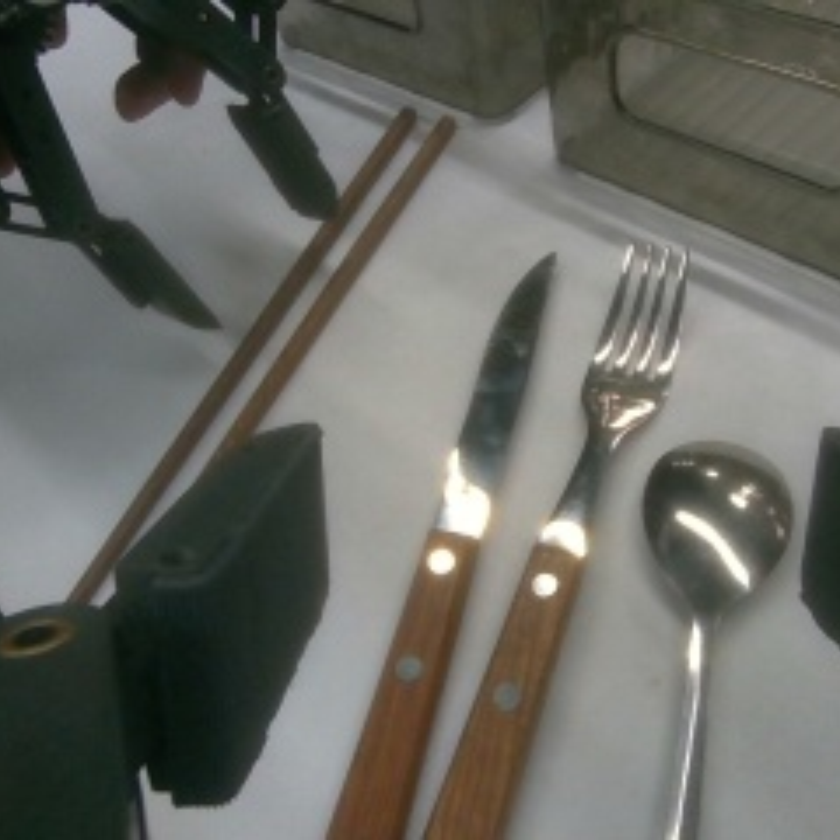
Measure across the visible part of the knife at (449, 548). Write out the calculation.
Actual size ≈ 1.5 cm
Edge pixels: (425, 541), (478, 558)
Size in the image = √((478 − 425)² + (558 − 541)²) = 56 px
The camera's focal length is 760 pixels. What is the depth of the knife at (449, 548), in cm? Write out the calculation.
Distance = focal length × actual size / size in the image = 760 × 1.5 / 56 = 20.4 cm
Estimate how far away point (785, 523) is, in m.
0.189
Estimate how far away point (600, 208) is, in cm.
27.4
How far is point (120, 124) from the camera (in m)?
0.352
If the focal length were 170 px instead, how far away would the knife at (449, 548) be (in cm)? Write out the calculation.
Distance = focal length × actual size / size in the image = 170 × 1.5 / 56 = 4.6 cm
